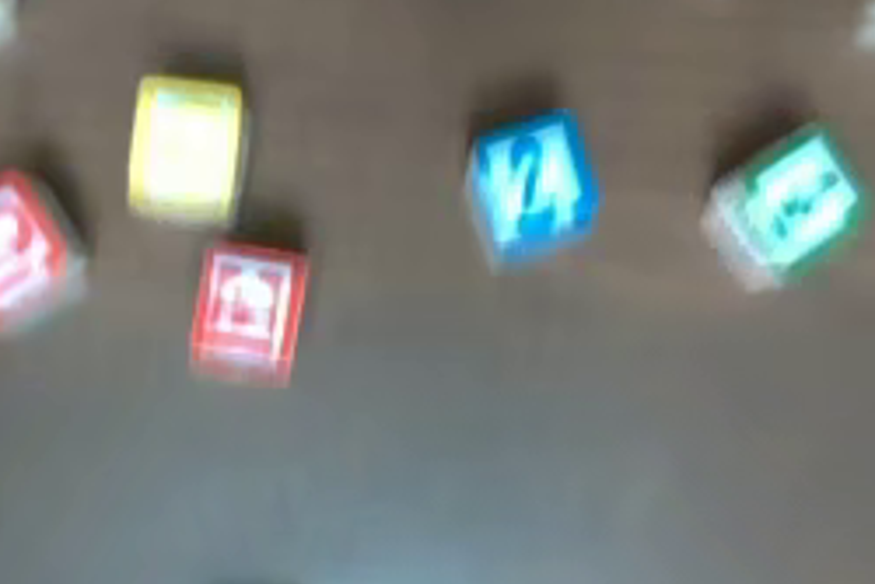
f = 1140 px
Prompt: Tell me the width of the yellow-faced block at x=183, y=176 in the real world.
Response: approx. 1.2 inches

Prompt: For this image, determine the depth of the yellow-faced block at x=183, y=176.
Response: approx. 12.6 inches

